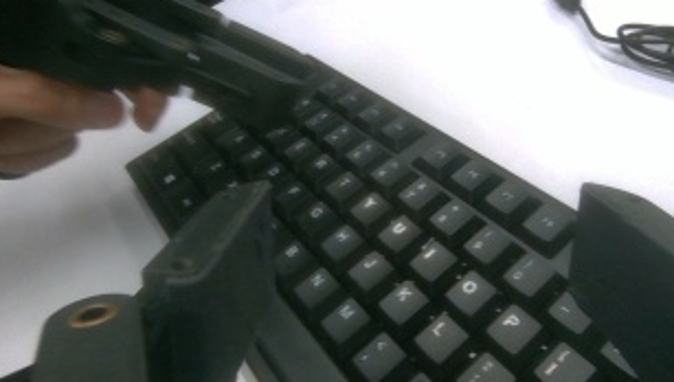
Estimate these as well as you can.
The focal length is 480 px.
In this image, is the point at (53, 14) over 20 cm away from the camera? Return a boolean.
false
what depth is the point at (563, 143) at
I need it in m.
0.226
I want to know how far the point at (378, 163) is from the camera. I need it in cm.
22.0
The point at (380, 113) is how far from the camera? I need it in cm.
24.0
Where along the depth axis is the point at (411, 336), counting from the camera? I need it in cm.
16.2
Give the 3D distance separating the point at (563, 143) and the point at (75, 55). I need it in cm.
20.8
